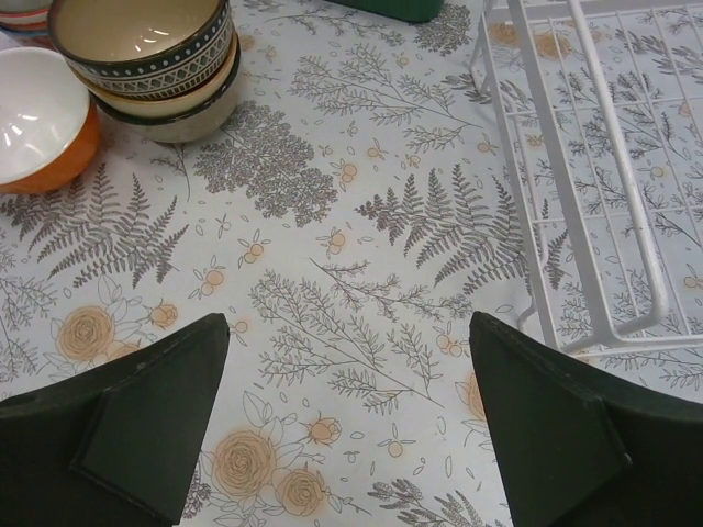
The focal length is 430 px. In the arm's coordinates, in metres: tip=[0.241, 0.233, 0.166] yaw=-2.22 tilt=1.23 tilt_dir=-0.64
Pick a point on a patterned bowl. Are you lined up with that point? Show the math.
Patterned bowl: pixel (130, 65)
Going straight down, the gripper lands at: (360, 375)
Error right in the picture ~ -0.127 m
Error up in the picture ~ 0.159 m
Picture right, in the arm's axes = (cos(yaw), sin(yaw)) = (cos(-2.22), sin(-2.22)) = (-0.605, -0.797)
Picture up, in the arm's axes = (-sin(yaw), cos(yaw)) = (0.797, -0.605)
Move = error right * picture right + error up * picture up = -0.127 * (-0.605, -0.797) + 0.159 * (0.797, -0.605) = (0.204, 0.005) m
New position = tip + move = (0.241, 0.233) + (0.204, 0.005) = (0.445, 0.238) m
Length of the move = sqrt(0.204**2 + 0.005**2) = 0.204 m
Lined up (within 0.02 m)? 0.204 >= 0.02, so no
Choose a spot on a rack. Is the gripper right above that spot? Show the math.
Rack: pixel (633, 301)
Going straight down, the gripper lands at: (360, 375)
Error right in the picture ~ 0.190 m
Error up in the picture ~ 0.049 m
Picture right, in the arm's axes = (cos(yaw), sin(yaw)) = (cos(-2.22), sin(-2.22)) = (-0.605, -0.797)
Picture up, in the arm's axes = (-sin(yaw), cos(yaw)) = (0.797, -0.605)
Move = error right * picture right + error up * picture up = 0.190 * (-0.605, -0.797) + 0.049 * (0.797, -0.605) = (-0.076, -0.181) m
New position = tip + move = (0.241, 0.233) + (-0.076, -0.181) = (0.165, 0.052) m
Length of the move = sqrt((-0.076)**2 + (-0.181)**2) = 0.196 m
Lined up (within 0.02 m)? 0.196 >= 0.02, so no
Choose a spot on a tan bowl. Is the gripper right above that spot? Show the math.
Tan bowl: pixel (179, 104)
Going straight down, the gripper lands at: (360, 375)
Error right in the picture ~ -0.116 m
Error up in the picture ~ 0.164 m
Picture right, in the arm's axes = (cos(yaw), sin(yaw)) = (cos(-2.22), sin(-2.22)) = (-0.605, -0.797)
Picture up, in the arm's axes = (-sin(yaw), cos(yaw)) = (0.797, -0.605)
Move = error right * picture right + error up * picture up = -0.116 * (-0.605, -0.797) + 0.164 * (0.797, -0.605) = (0.201, -0.007) m
New position = tip + move = (0.241, 0.233) + (0.201, -0.007) = (0.442, 0.226) m
Length of the move = sqrt(0.201**2 + (-0.007)**2) = 0.201 m
Lined up (within 0.02 m)? 0.201 >= 0.02, so no
